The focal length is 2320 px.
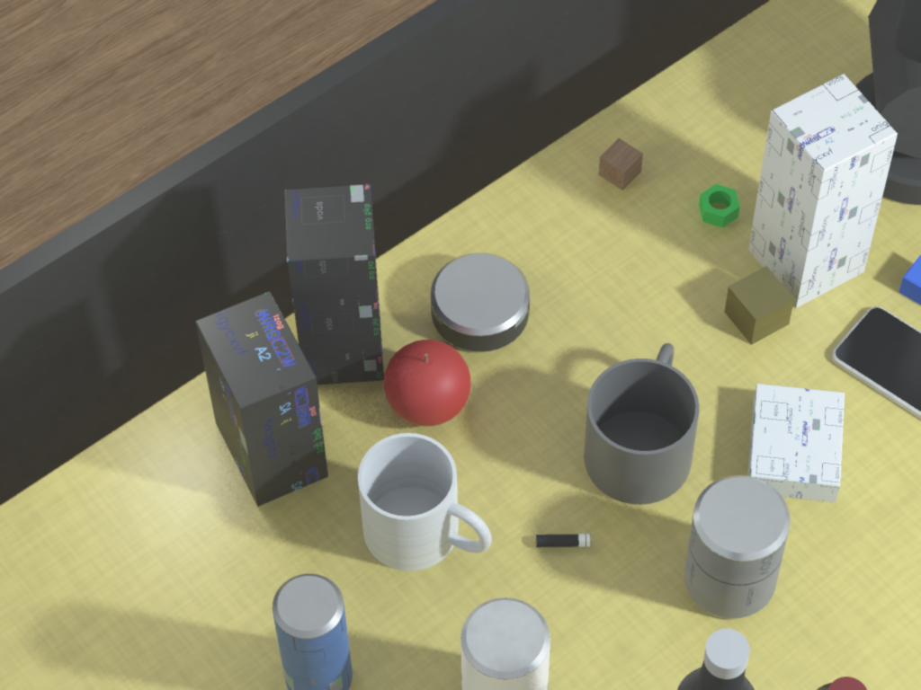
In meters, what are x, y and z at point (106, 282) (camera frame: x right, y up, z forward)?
(-0.299, 0.053, 1.957)

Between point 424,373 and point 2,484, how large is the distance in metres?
0.43

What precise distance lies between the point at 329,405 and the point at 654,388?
27.5cm

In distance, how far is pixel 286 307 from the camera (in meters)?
2.18

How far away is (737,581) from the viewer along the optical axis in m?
1.79

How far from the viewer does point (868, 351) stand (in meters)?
1.97

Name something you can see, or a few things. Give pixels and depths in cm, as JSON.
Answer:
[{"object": "box", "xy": [797, 441], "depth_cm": 190.2}]

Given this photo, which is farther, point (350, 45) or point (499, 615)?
point (350, 45)

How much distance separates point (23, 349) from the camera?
194.5 cm

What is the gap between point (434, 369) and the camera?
74.80 inches

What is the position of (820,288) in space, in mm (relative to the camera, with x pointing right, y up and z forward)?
(311, 49, 2003)

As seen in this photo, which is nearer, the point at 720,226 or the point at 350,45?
the point at 720,226

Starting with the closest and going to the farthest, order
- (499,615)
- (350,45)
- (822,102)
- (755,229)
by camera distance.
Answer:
1. (499,615)
2. (822,102)
3. (755,229)
4. (350,45)

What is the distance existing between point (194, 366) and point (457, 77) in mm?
360

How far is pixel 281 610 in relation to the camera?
171.0 centimetres

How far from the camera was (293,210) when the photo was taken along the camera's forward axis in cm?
183.7

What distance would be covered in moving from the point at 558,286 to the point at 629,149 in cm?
14.6

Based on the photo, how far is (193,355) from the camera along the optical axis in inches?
83.94
